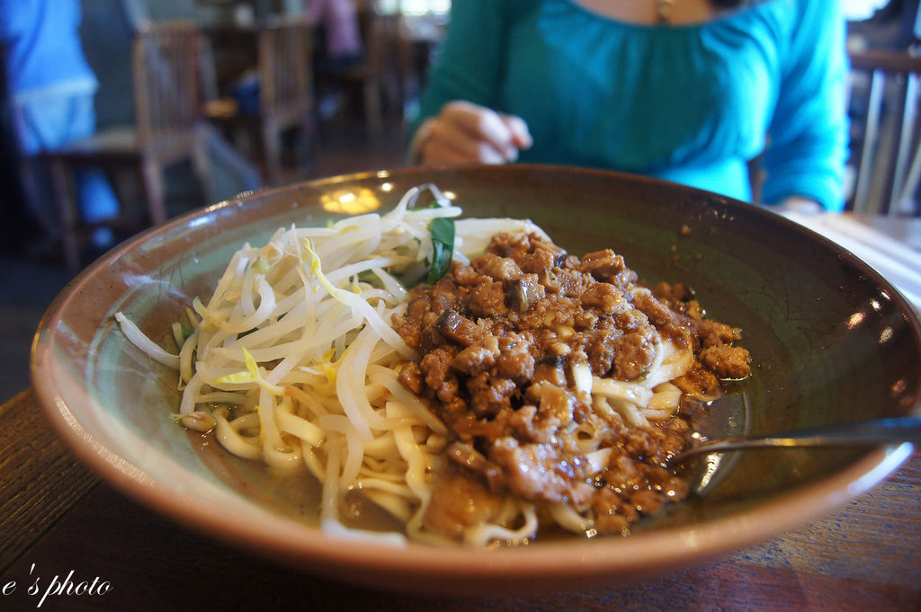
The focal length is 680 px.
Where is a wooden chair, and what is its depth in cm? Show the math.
Position in the image: (148, 130)
Opposite edges: (66, 261), (198, 31)
Span in the image = √((198 − 66)² + (261 − 31)²) = 265 px
True span ≈ 84.8 cm
Distance = focal length × true span / span in the image = 680 × 84.8 / 265 = 217.6 cm
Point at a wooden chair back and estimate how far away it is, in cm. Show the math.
Position in the image: (166, 84)
Opposite edges: (164, 152), (169, 22)
Span in the image = √((169 − 164)² + (152 − 22)²) = 130 px
True span ≈ 41.5 cm
Distance = focal length × true span / span in the image = 680 × 41.5 / 130 = 217.1 cm
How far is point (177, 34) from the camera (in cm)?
215.6
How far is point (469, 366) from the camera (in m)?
0.76
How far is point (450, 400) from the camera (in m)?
0.77
